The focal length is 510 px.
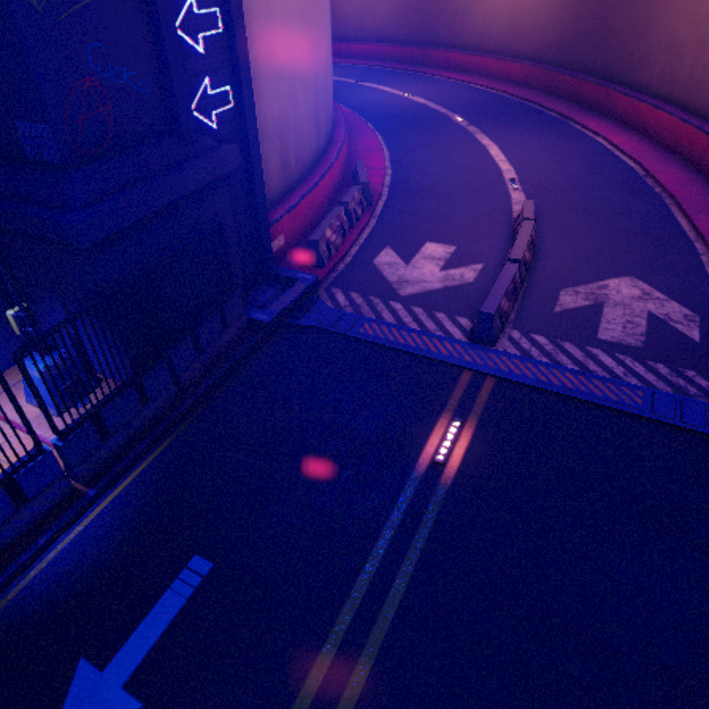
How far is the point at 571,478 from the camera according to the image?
8952 millimetres

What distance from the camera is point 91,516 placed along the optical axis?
27.0ft

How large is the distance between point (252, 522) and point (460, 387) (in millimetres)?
5040

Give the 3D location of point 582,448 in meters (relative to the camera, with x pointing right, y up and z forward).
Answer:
(4.01, -1.66, 9.48)

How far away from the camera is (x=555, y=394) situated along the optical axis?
10576 mm

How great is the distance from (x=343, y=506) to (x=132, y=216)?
6.26m

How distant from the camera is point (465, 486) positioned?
8.80 meters

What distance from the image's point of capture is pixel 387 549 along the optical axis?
7.86 m

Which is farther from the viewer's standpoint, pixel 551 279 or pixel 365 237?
pixel 365 237

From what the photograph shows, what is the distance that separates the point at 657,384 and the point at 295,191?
11.2 m

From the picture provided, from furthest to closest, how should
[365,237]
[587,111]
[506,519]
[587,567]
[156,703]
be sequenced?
[587,111]
[365,237]
[506,519]
[587,567]
[156,703]

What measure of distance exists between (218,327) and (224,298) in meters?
0.67

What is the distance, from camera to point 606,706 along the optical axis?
6.33 metres

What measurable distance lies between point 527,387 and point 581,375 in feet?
3.86

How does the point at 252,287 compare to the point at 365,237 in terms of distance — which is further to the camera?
the point at 365,237

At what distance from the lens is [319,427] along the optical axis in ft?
32.4

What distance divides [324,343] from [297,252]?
459 cm

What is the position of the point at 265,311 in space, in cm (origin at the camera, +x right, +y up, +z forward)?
(-223, 106, 1232)

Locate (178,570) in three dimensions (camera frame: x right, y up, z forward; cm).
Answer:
(-269, -327, 753)

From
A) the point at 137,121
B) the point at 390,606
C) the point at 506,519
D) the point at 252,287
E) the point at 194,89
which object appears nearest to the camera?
the point at 390,606

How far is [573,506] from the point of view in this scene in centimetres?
850

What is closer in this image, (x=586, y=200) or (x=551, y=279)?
(x=551, y=279)

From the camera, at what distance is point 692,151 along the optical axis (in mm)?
20374
